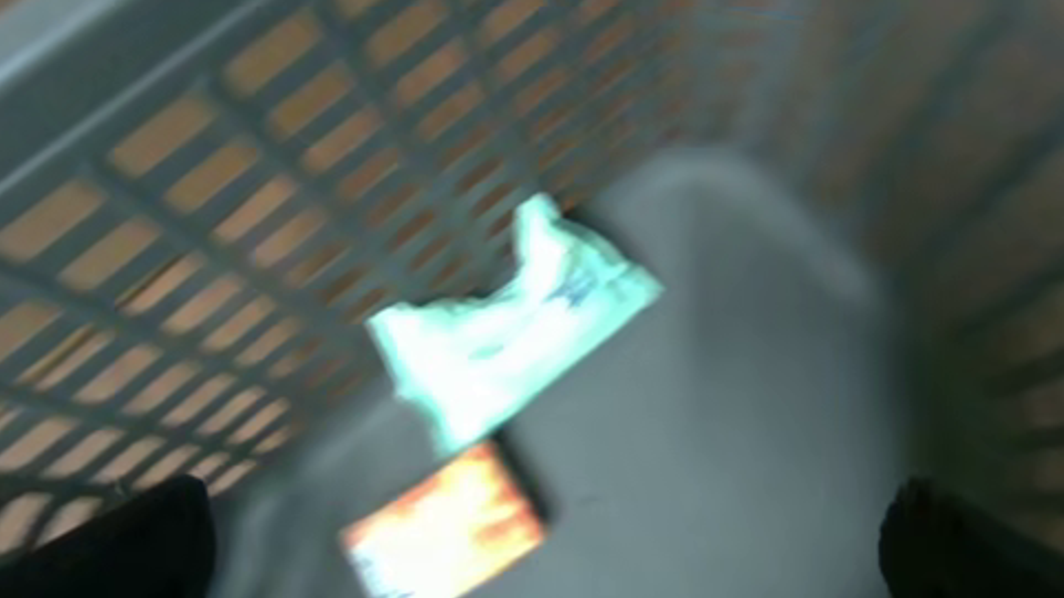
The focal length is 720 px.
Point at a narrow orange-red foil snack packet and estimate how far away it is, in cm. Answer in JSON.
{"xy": [458, 528], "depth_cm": 31.4}
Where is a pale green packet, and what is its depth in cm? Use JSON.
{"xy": [477, 351], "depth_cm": 33.1}
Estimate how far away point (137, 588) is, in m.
0.08
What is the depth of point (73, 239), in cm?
19.2
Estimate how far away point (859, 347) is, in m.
0.34
